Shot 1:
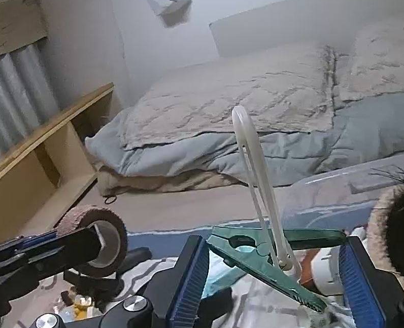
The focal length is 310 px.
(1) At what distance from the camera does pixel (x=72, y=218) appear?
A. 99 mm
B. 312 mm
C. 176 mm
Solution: C. 176 mm
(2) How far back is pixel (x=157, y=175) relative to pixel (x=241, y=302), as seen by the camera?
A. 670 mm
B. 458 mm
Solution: B. 458 mm
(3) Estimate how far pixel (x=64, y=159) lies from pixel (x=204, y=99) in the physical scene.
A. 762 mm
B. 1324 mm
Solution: A. 762 mm
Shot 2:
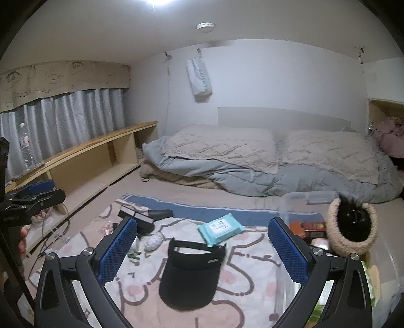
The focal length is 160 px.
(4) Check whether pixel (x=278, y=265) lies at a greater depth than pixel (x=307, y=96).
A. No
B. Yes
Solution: A. No
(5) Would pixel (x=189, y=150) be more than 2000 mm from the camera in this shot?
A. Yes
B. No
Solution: B. No
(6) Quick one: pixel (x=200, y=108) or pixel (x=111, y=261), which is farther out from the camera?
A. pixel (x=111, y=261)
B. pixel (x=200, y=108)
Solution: B. pixel (x=200, y=108)
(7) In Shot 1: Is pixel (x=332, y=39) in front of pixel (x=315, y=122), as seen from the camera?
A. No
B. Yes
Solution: A. No
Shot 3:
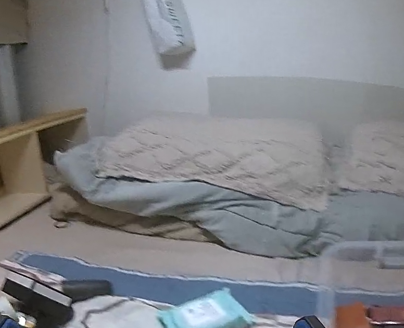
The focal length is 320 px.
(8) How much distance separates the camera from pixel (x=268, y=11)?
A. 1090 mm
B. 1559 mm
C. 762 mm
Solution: A. 1090 mm
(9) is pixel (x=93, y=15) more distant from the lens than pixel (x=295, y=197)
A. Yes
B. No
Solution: A. Yes
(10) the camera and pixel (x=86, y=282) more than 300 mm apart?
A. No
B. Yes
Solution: B. Yes
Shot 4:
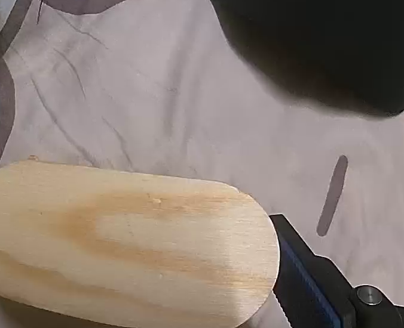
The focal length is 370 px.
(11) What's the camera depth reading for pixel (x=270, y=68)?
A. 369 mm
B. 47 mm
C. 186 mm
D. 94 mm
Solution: C. 186 mm
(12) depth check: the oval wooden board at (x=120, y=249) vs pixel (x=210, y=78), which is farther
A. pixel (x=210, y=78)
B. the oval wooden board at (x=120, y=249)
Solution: A. pixel (x=210, y=78)
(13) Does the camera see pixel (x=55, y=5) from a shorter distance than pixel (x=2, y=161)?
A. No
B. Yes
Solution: A. No
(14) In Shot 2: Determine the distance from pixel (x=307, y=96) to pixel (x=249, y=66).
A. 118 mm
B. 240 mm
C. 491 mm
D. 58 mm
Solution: C. 491 mm
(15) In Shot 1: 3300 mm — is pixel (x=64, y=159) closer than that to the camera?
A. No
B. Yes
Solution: B. Yes
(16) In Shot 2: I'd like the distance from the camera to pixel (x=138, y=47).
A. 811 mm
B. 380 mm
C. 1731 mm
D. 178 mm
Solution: A. 811 mm
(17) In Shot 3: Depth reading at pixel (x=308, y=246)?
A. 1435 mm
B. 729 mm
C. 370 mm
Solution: B. 729 mm
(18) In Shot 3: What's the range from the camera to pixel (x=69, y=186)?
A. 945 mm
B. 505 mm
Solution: A. 945 mm
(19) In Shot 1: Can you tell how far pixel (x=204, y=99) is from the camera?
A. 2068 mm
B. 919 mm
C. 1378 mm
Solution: B. 919 mm
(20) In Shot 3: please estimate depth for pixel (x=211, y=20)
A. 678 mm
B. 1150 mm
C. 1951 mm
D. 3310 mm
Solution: B. 1150 mm
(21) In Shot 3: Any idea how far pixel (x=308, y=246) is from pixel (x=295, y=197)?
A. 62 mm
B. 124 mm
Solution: B. 124 mm
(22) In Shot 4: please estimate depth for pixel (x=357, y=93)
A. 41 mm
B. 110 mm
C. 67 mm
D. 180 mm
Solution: D. 180 mm
